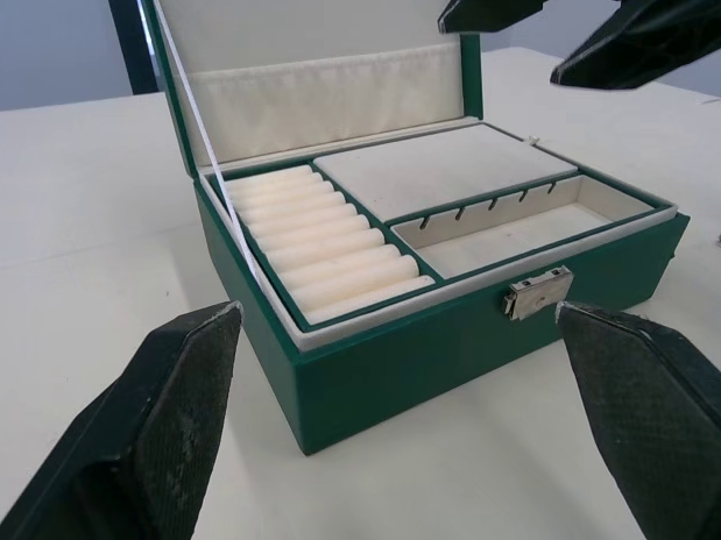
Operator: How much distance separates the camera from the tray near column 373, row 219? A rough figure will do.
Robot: About 0.24 m from the camera.
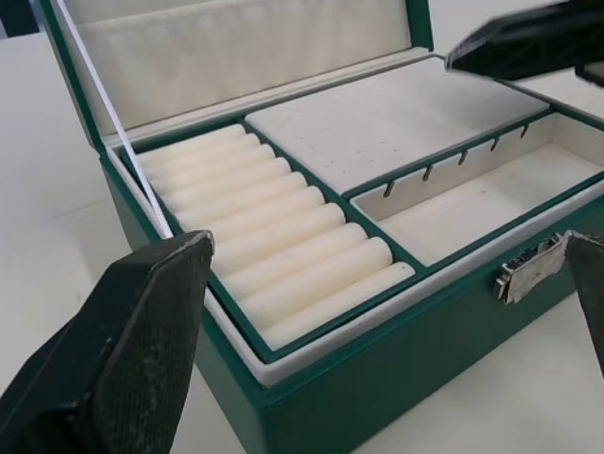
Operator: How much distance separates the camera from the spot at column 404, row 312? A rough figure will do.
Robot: About 0.16 m from the camera.
